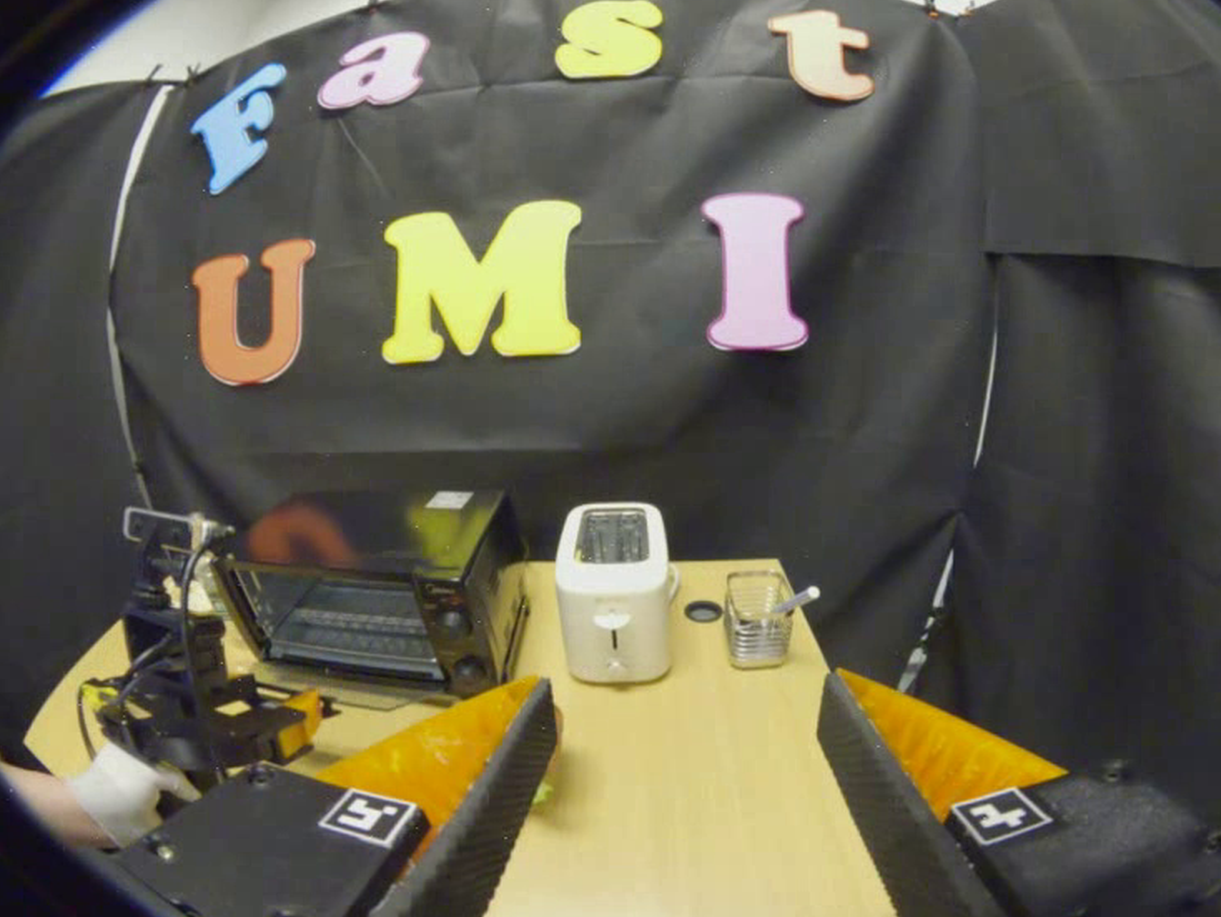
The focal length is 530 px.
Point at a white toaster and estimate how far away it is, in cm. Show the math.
Pixel: (614, 568)
Opposite edges: (558, 592), (674, 592)
Span in pixels = 674 - 558 = 116 px
Physical span ~ 12.4 cm
Distance from the camera = focal length * physical span / span in pixels = 530 * 12.4 / 116 = 56.7 cm
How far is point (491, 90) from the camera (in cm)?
68.1
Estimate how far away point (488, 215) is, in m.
0.776
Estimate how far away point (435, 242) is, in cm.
78.4
